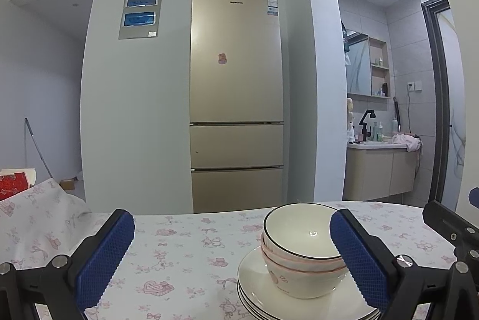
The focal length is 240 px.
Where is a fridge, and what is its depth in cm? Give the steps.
Position in the image: (236, 49)
Edge pixels: (189, 100), (282, 99)
Size in pixels = sqrt((282 - 189)^2 + (100 - 99)^2) = 93 px
Actual size ≈ 51.8 cm
Distance from the camera = focal length * actual size / size in pixels = 240 * 51.8 / 93 = 133.7 cm
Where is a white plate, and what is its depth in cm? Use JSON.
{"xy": [344, 306], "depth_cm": 21.5}
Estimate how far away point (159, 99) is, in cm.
170.4
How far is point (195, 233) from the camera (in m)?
0.486
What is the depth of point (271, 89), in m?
1.291
